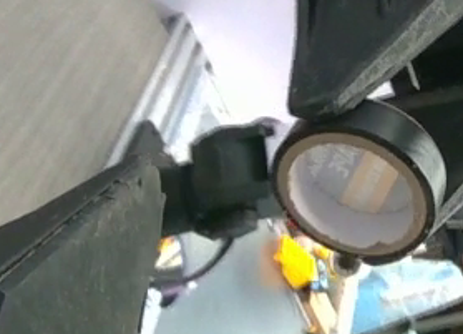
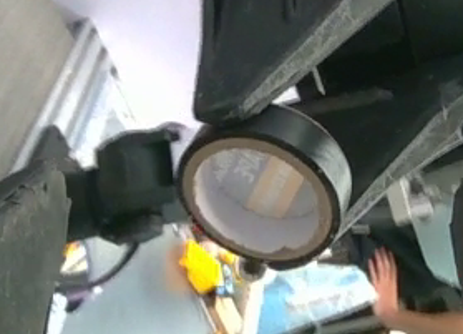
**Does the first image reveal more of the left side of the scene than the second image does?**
yes

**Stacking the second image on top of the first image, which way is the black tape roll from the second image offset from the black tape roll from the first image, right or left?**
left

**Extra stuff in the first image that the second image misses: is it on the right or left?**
left

